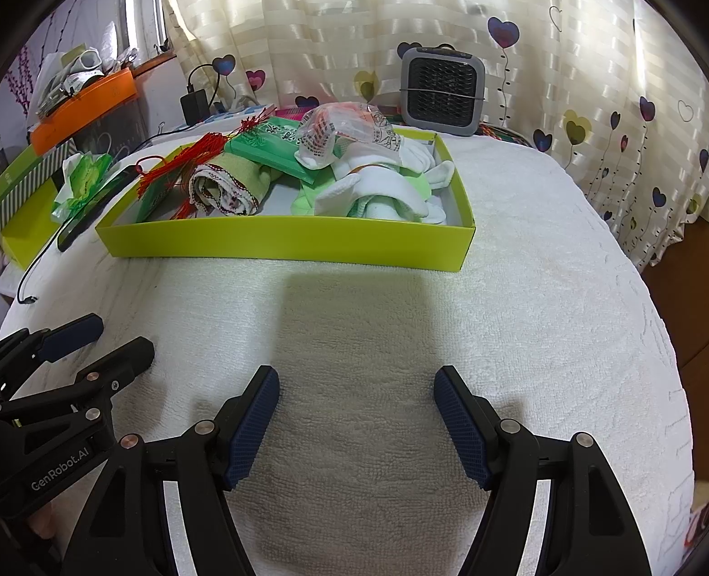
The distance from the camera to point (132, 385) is 0.110 meters.
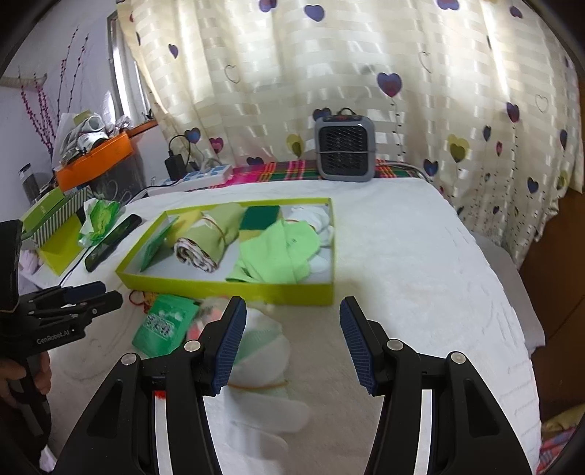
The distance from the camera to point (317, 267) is 0.235 meters.
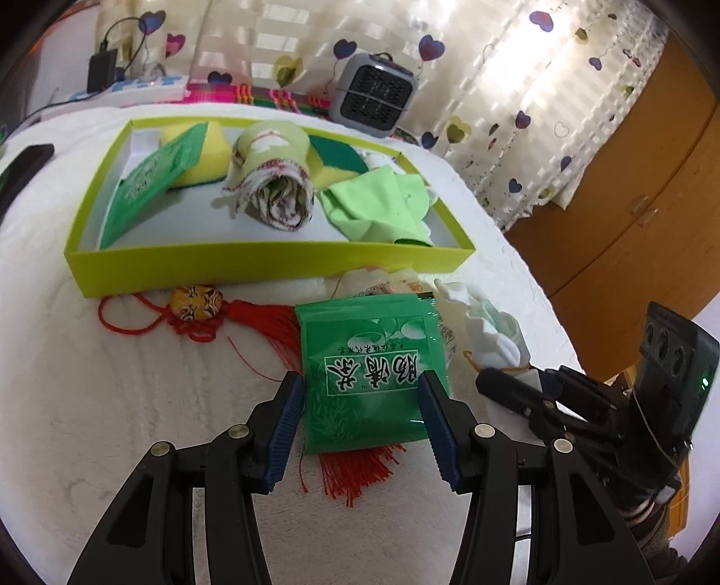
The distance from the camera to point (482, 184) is 0.830 meters.
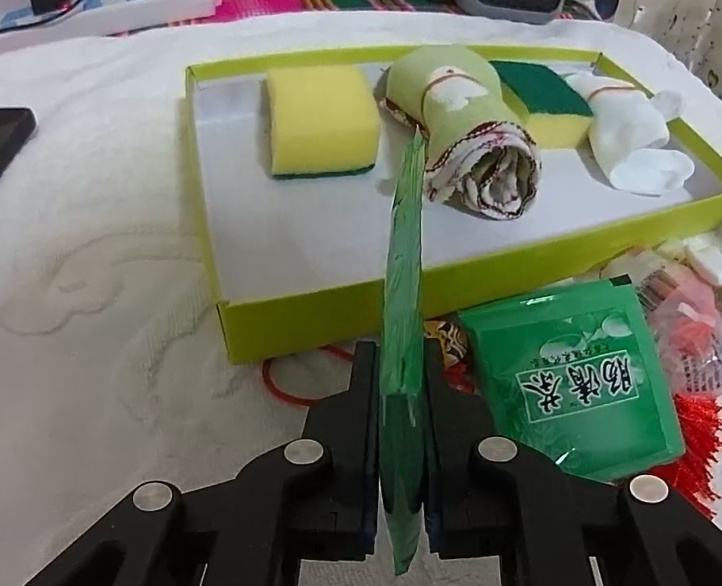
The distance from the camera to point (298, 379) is 0.164 meters.
